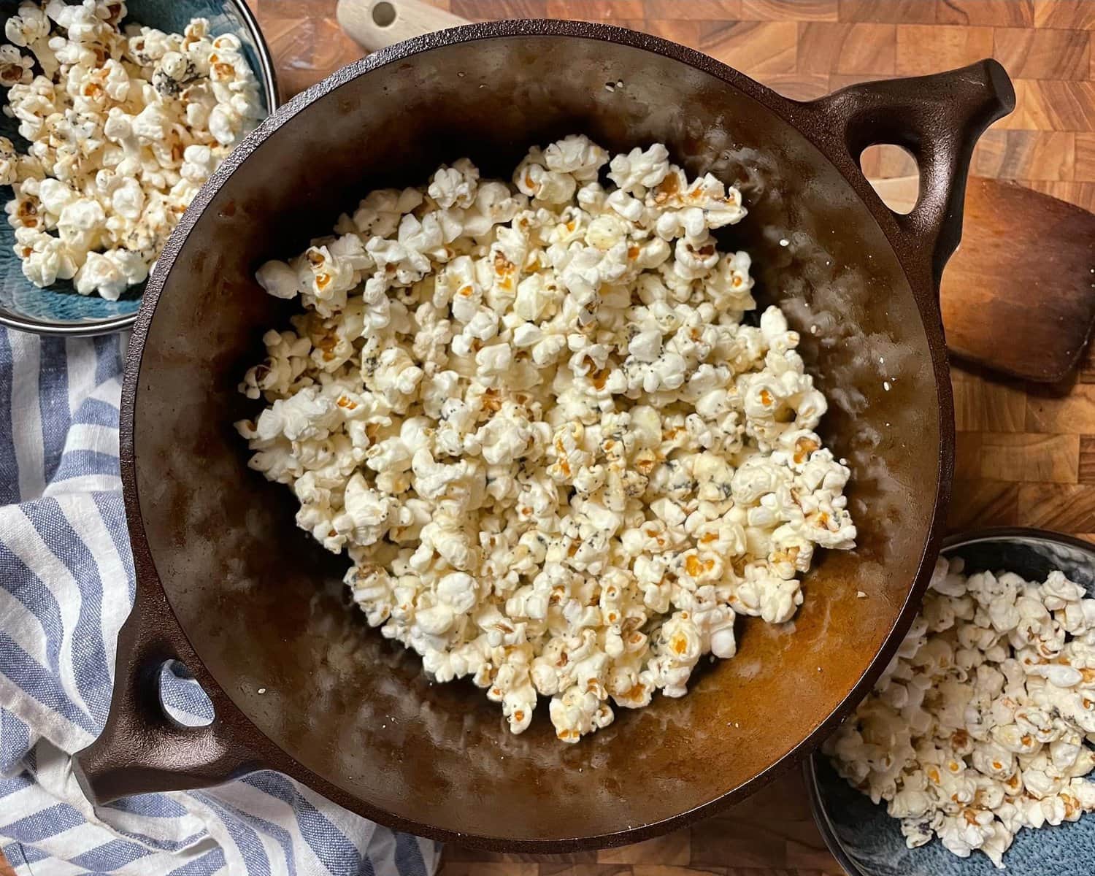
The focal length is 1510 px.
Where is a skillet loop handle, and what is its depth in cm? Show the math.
Location: (926, 137)
Edges: (917, 78), (937, 288)
Size in pixels = √((937 − 917)² + (288 − 78)²) = 211 px
Real size ≈ 6.4 cm
Depth = focal length × real size / size in pixels = 1510 × 6.4 / 211 = 45.8 cm
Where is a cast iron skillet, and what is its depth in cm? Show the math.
Location: (295, 586)
Edges: (91, 790), (998, 67)
Size in pixels = √((998 − 91)² + (790 − 67)²) = 1160 px
Real size ≈ 37.0 cm
Depth = focal length × real size / size in pixels = 1510 × 37.0 / 1160 = 48.2 cm
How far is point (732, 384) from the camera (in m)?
0.514
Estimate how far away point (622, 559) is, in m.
0.516
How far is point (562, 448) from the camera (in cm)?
50.2
